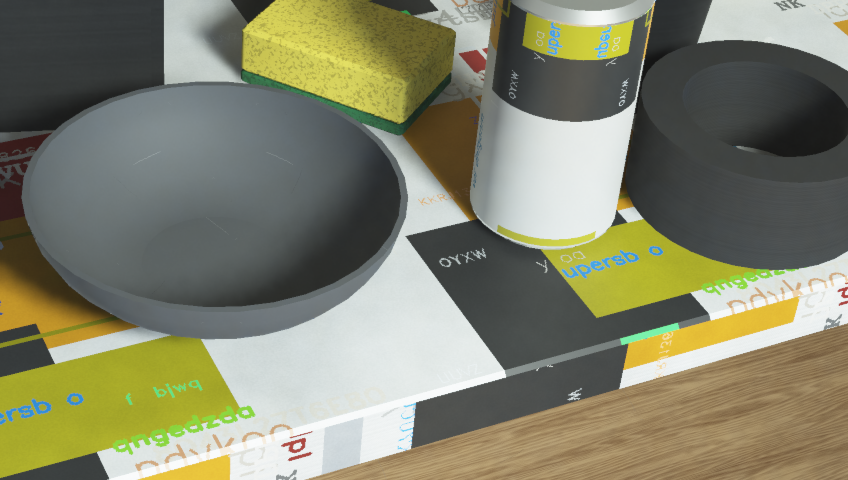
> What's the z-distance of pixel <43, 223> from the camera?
73.5 cm
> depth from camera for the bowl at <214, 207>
79.3 cm
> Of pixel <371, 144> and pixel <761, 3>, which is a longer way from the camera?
Pixel <761, 3>
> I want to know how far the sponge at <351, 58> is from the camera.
84.8 cm
